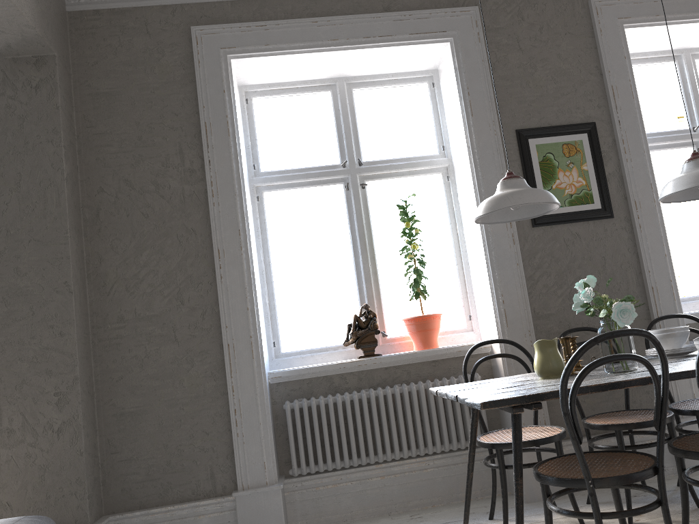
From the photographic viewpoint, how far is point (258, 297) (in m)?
3.48

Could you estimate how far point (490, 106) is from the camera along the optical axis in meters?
3.70

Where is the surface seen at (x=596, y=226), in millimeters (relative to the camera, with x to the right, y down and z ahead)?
(1346, -219, 3688)

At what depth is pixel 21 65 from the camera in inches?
129

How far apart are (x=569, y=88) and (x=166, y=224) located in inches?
102

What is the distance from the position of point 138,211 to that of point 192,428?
124 cm

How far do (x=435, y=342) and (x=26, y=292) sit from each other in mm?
2259

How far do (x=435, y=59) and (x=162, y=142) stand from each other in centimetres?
181

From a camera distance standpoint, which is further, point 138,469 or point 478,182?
point 478,182

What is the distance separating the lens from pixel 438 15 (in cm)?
376

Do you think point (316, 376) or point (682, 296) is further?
point (682, 296)

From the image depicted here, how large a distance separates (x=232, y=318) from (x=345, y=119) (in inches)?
60.6

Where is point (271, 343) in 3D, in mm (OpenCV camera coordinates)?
(-645, 505, 3741)

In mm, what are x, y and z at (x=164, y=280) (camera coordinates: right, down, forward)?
(-1179, 105, 3372)

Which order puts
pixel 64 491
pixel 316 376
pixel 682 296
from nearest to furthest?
pixel 64 491
pixel 316 376
pixel 682 296

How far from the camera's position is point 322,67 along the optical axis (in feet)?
12.7

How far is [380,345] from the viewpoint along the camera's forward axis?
3812mm

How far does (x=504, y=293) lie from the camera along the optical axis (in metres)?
3.53

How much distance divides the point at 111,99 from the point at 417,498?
9.57ft

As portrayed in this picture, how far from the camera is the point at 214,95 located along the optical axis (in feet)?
11.6

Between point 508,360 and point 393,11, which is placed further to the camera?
point 393,11

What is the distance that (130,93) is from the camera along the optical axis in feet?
11.5

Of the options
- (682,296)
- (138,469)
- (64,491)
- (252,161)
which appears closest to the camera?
(64,491)
